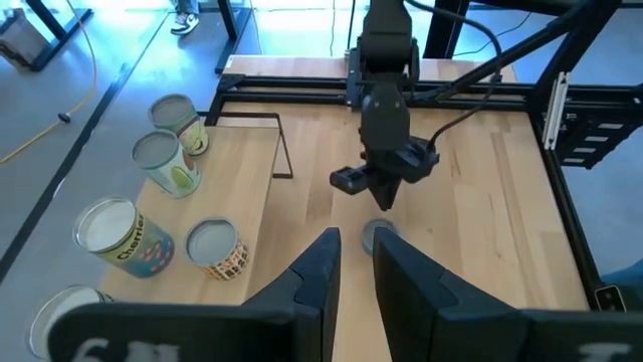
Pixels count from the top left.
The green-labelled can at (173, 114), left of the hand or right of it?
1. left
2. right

1

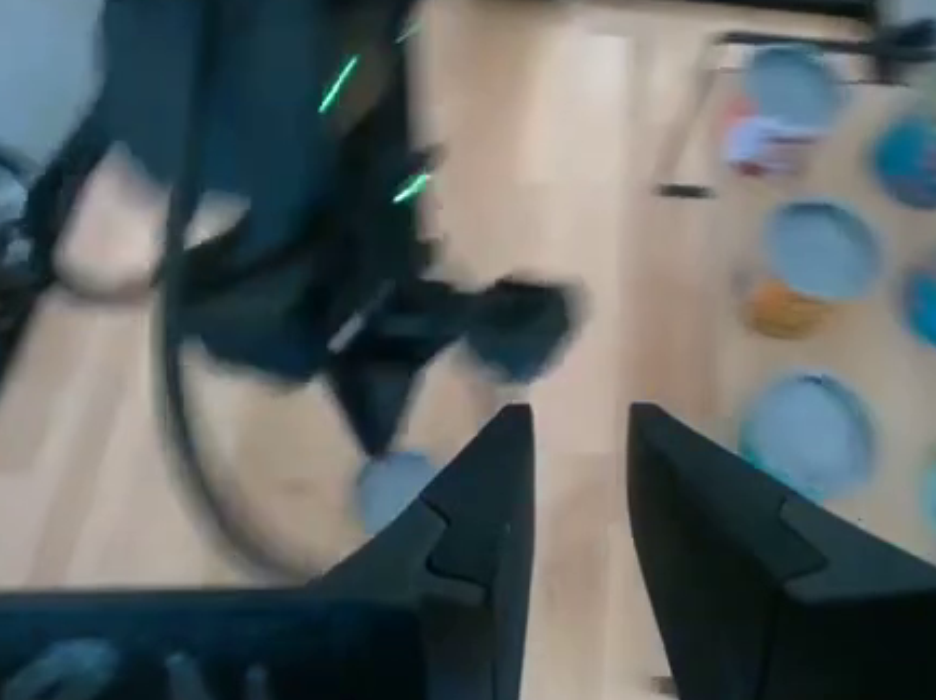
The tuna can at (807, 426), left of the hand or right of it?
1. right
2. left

1

